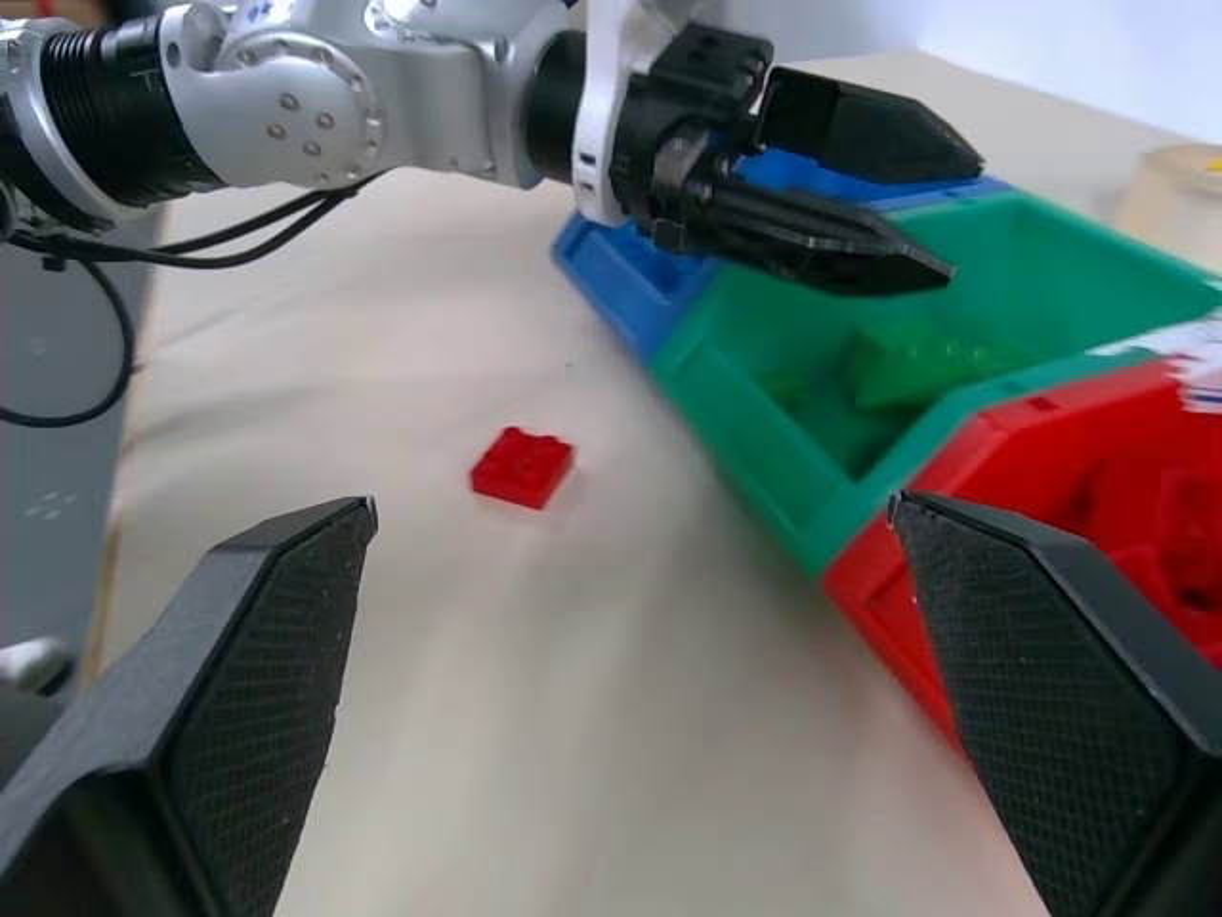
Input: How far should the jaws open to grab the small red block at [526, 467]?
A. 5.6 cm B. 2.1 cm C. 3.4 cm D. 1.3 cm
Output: C.
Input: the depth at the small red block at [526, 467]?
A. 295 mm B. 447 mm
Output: A.
